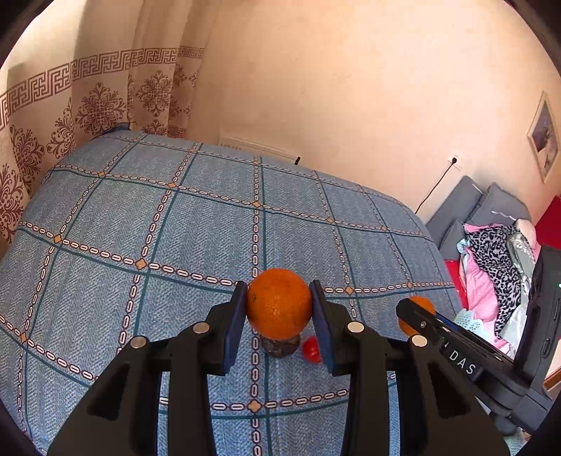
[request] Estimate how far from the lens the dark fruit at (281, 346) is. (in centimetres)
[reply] 17.9 cm
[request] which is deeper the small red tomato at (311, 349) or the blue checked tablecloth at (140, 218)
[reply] The blue checked tablecloth
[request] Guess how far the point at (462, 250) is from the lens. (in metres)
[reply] 1.064 m
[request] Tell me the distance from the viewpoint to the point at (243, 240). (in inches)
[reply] 10.4 in
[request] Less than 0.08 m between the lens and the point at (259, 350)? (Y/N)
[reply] N
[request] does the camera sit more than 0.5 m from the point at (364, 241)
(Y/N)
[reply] N
